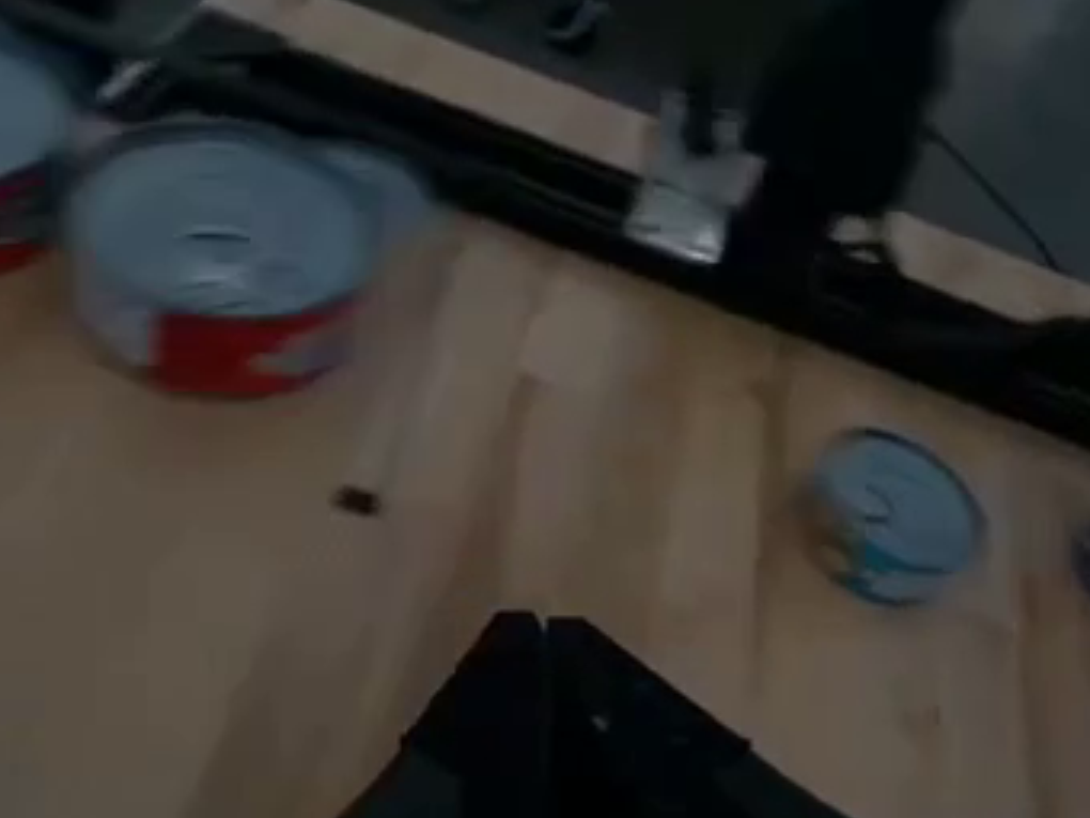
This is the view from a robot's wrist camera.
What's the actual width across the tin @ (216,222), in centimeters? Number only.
7.9

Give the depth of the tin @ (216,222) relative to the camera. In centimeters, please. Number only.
28.4

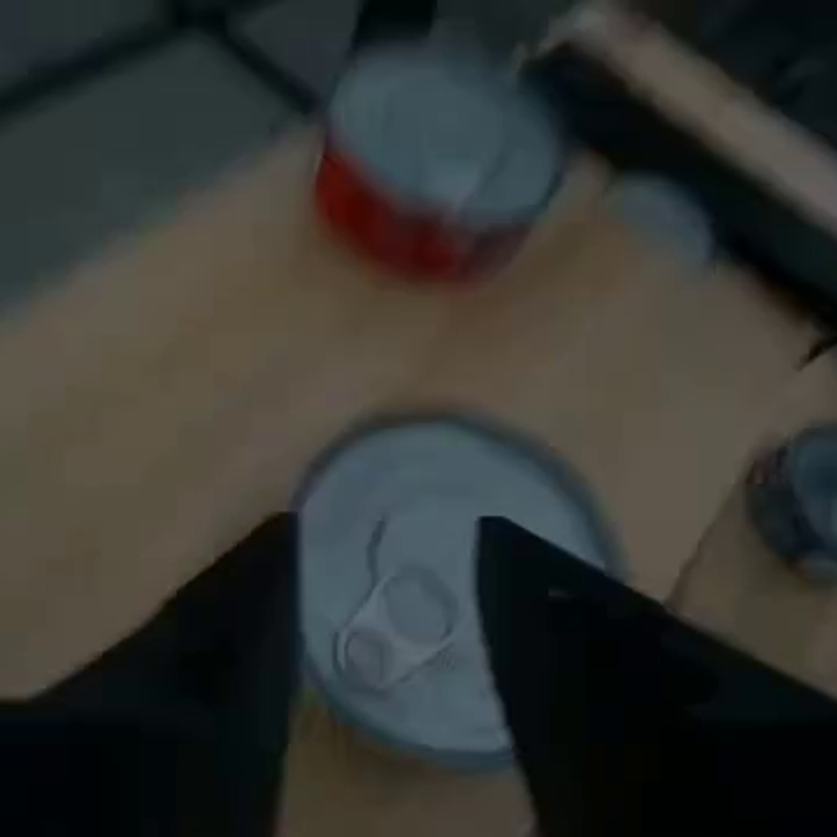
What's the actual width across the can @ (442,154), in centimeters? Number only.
7.6

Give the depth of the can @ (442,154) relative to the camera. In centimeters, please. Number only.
24.3

